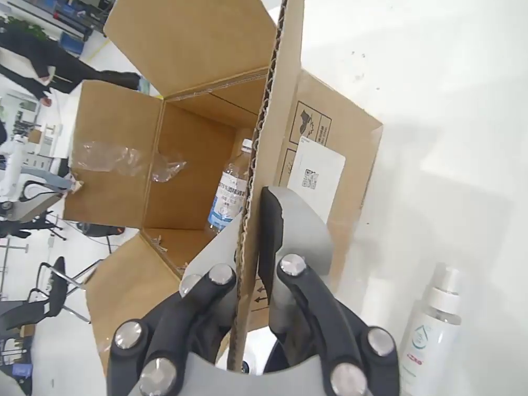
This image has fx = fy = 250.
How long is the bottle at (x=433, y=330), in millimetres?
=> 134 millimetres
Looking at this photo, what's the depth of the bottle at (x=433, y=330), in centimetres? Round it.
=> 23 centimetres
